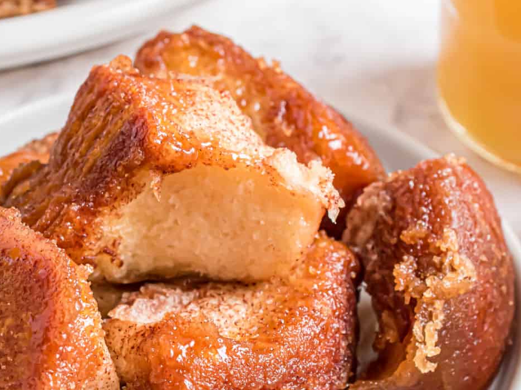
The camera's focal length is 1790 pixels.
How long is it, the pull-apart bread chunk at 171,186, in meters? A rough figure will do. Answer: Looks like 0.06 meters.
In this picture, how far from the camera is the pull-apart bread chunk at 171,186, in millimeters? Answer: About 376 millimeters from the camera.
